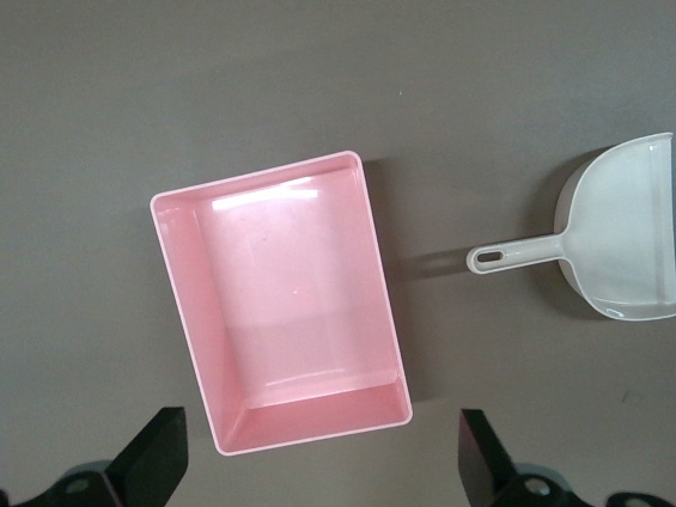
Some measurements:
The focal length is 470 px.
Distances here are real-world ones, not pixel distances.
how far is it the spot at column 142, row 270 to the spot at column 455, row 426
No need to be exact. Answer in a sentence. The vector from the spot at column 142, row 270 to the spot at column 455, row 426 has a length of 48 centimetres.
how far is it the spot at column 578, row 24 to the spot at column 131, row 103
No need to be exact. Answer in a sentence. The vector from the spot at column 578, row 24 to the spot at column 131, row 103 has a length of 57 centimetres.
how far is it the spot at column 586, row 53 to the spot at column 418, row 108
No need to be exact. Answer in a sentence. The vector from the spot at column 586, row 53 to the spot at column 418, row 108 has a length of 22 centimetres.
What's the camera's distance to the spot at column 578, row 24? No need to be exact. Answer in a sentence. Looking through the camera, the spot at column 578, row 24 is about 56 centimetres away.
